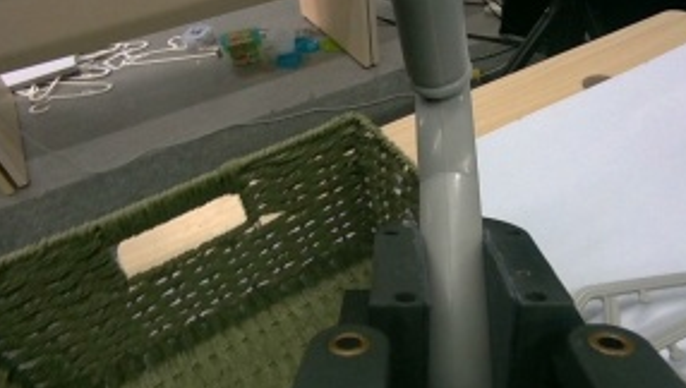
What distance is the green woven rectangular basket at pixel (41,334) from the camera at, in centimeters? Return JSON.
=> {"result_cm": 31.9}
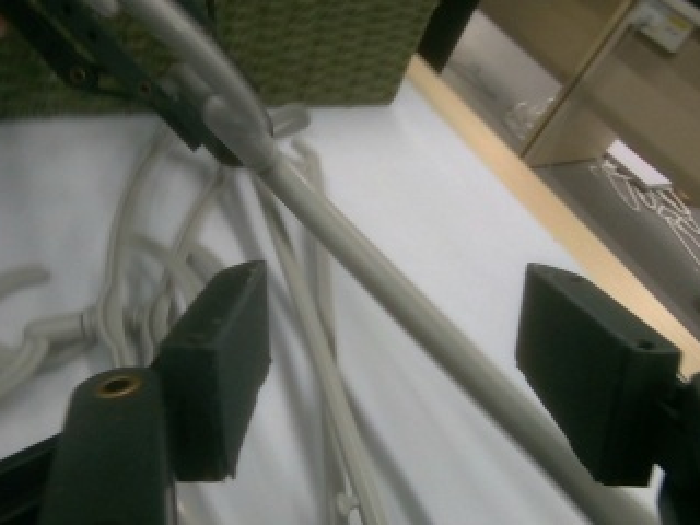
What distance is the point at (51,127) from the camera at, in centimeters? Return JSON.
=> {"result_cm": 32.9}
